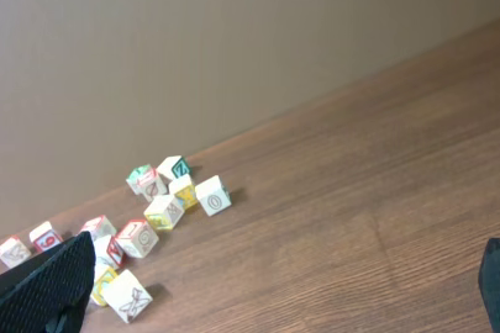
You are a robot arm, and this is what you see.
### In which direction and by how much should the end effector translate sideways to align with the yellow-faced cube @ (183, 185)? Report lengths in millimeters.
132 mm left

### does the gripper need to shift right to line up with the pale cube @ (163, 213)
No

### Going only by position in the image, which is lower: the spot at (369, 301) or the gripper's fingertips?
The spot at (369, 301)

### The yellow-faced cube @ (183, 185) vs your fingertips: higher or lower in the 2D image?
Higher

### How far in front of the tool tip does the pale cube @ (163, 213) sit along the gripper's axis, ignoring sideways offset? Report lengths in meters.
0.306 m

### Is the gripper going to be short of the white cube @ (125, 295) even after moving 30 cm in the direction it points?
No

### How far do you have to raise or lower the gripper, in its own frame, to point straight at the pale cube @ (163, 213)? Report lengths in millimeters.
237 mm down

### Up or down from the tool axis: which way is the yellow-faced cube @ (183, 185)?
Down

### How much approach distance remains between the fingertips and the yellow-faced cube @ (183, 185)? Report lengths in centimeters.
34.2 cm

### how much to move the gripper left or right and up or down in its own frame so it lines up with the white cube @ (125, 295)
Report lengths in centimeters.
14.8 cm left; 23.2 cm down

